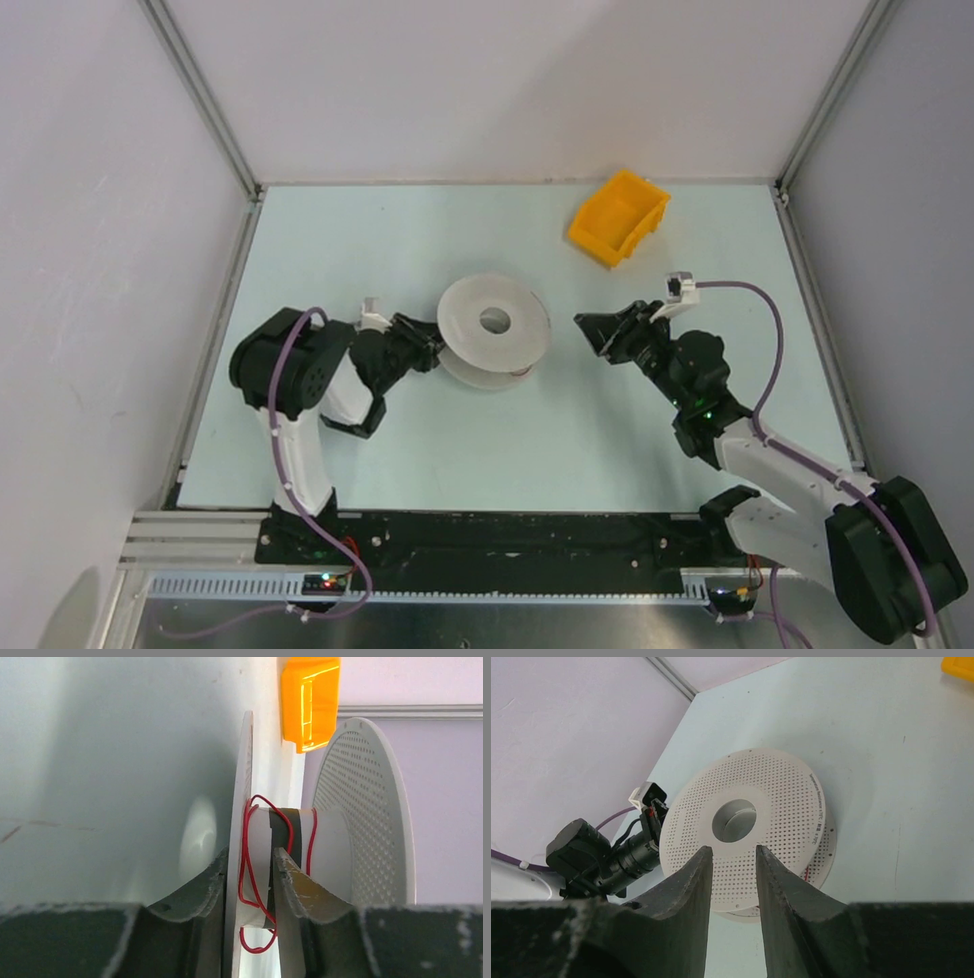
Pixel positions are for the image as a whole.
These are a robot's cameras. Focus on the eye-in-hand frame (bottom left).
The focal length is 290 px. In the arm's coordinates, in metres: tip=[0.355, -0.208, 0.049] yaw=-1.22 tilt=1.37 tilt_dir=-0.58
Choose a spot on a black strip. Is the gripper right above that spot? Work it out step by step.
Black strip: pixel (281, 831)
Where the gripper would land: (254, 854)
Error right in the picture ~ 0.039 m
Error up in the picture ~ 0.002 m
Picture right, in the arm's axes = (cos(yaw), sin(yaw)) = (cos(-1.22), sin(-1.22)) = (0.344, -0.939)
Picture up, in the arm's axes = (-sin(yaw), cos(yaw)) = (0.939, 0.344)
Move = error right * picture right + error up * picture up = 0.039 * (0.344, -0.939) + 0.002 * (0.939, 0.344) = (0.015, -0.036) m
New position = tip + move = (0.355, -0.208) + (0.015, -0.036) = (0.370, -0.244) m
Distance to move = sqrt(0.015**2 + (-0.036)**2) = 0.039 m
Lined up (within 0.02 m)? 0.039 >= 0.02, so no
